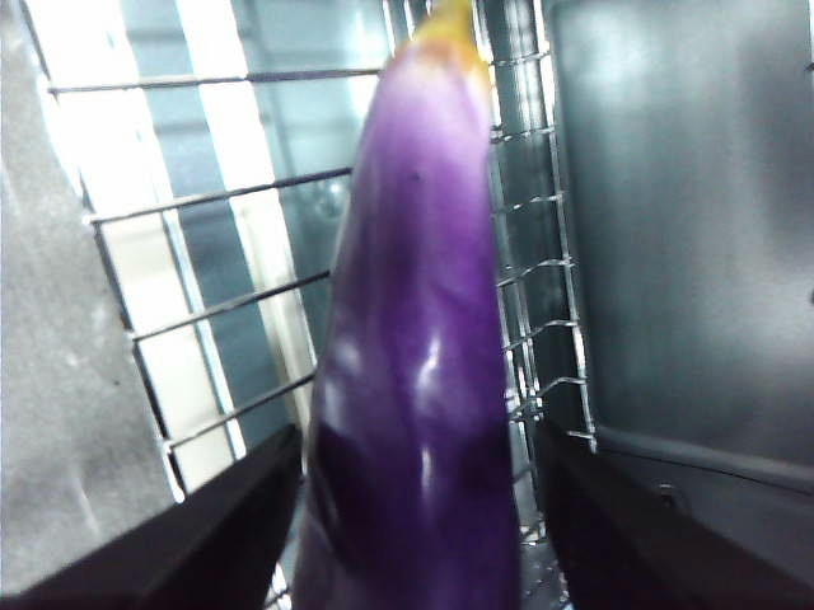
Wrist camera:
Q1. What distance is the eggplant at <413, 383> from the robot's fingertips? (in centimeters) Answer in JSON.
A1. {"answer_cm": 1.7}

